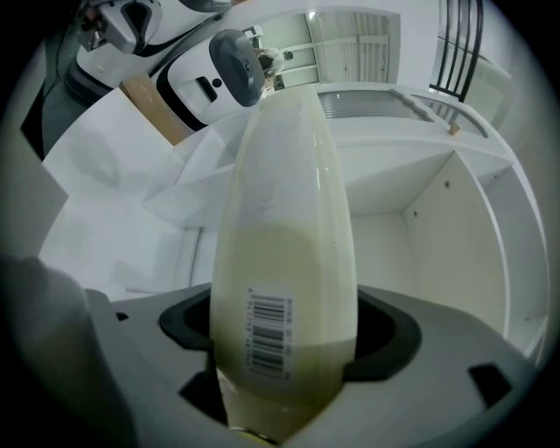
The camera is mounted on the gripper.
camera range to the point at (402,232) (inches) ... 10.8
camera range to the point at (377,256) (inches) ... 10.9
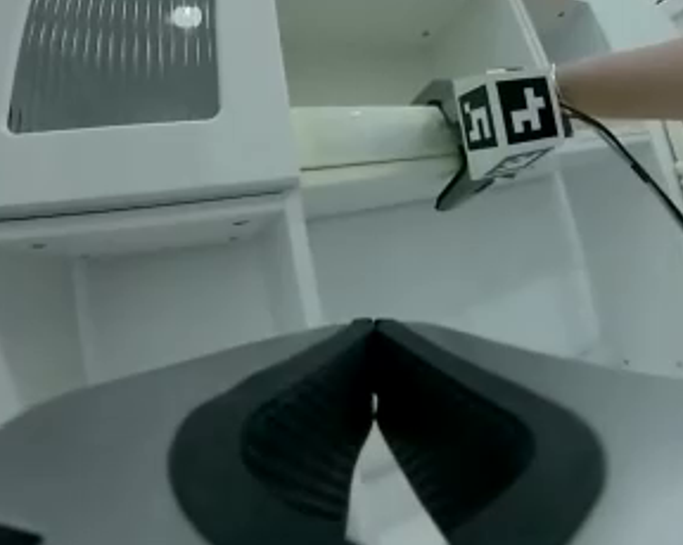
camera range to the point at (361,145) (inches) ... 12.4
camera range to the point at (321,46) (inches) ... 20.9
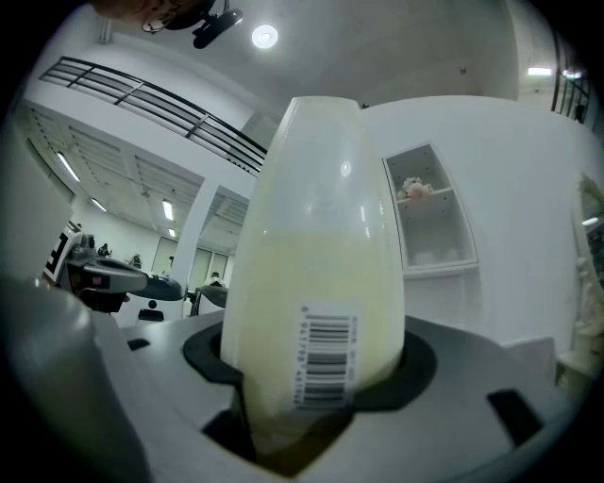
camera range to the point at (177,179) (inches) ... 67.7
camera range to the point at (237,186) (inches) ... 76.9
